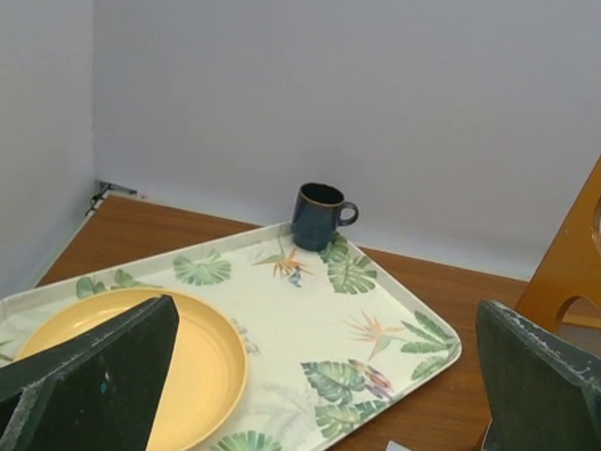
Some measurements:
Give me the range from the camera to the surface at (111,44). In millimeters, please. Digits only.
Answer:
690
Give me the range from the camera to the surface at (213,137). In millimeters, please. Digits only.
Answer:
742
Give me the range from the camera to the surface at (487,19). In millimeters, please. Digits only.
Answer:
619
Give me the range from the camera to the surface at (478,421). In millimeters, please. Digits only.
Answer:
536
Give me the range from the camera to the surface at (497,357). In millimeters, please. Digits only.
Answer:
122
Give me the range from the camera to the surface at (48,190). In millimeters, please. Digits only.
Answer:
658
